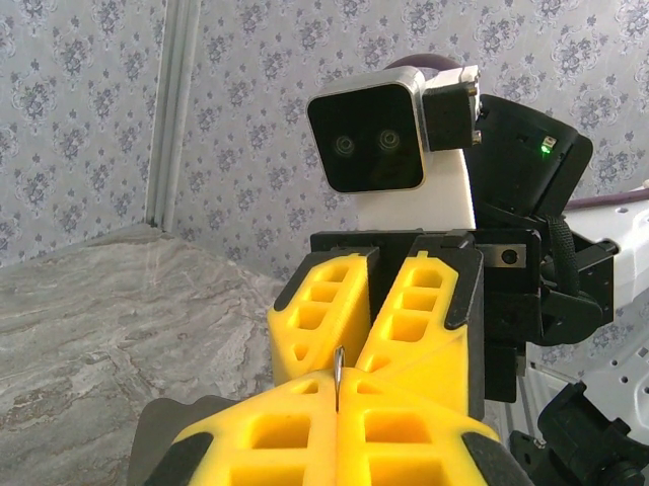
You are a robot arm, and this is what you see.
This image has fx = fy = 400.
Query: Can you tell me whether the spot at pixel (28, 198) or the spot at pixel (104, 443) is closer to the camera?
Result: spot at pixel (104, 443)
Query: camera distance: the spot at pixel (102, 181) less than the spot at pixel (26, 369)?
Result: No
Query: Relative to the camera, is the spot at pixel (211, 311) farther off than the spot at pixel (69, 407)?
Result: Yes
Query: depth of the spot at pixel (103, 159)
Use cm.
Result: 69.5
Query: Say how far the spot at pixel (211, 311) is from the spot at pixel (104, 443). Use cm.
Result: 24.6
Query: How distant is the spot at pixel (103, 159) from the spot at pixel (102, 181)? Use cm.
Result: 4.2
